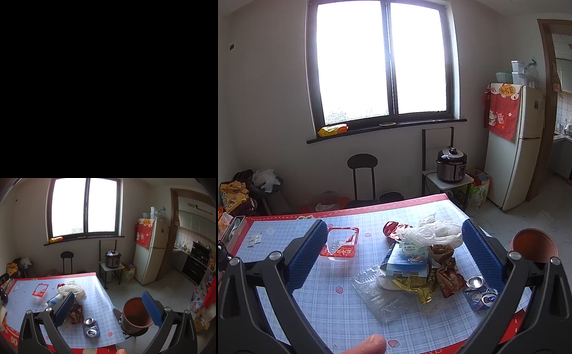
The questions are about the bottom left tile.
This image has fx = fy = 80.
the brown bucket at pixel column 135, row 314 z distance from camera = 0.61 m
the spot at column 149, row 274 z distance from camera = 1.61 m
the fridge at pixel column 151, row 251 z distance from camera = 1.32 m
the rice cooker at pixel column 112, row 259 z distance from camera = 1.37 m
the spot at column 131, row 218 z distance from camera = 1.50 m
